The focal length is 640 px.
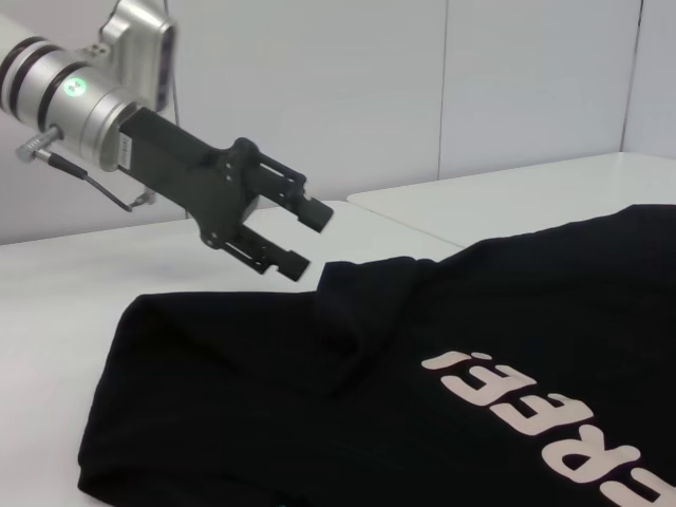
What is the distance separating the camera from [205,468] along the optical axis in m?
0.317

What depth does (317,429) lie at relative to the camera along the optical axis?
349 millimetres

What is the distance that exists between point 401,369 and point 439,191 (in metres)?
0.531

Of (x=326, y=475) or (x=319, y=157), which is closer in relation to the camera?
(x=326, y=475)

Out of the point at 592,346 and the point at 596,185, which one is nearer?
the point at 592,346

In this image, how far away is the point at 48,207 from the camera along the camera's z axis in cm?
72.3

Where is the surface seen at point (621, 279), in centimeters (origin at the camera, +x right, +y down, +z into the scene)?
(24.0, 2.1, 56.0)

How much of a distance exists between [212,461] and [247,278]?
0.916 feet

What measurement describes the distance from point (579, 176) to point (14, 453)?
2.845 feet

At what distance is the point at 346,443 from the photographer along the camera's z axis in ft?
1.105

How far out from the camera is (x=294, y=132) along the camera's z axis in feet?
2.764

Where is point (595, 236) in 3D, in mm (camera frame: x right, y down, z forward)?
(262, -19, 675)

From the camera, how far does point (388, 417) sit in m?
0.360

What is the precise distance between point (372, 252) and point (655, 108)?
0.718 meters

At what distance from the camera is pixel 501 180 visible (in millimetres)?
979

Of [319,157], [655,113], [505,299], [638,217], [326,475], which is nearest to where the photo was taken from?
[326,475]

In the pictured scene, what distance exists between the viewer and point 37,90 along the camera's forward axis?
46.2 centimetres

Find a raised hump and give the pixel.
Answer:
(359,306)
